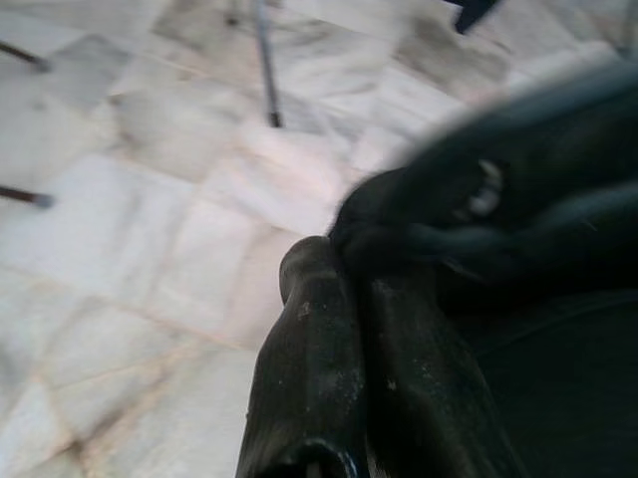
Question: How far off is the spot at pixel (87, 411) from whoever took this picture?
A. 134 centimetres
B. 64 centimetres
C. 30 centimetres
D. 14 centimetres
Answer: B

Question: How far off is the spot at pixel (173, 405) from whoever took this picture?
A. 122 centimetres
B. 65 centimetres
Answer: B

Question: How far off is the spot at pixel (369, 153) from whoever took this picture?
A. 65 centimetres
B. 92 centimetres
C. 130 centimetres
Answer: B

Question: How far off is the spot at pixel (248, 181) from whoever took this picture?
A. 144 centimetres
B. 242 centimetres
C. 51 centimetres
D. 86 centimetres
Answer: D

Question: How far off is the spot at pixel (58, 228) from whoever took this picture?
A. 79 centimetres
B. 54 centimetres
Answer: A

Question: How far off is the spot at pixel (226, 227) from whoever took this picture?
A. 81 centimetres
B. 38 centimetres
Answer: A

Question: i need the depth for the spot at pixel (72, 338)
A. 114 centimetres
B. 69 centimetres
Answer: B

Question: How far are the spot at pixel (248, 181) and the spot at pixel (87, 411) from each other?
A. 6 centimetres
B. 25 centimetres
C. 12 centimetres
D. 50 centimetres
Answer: D

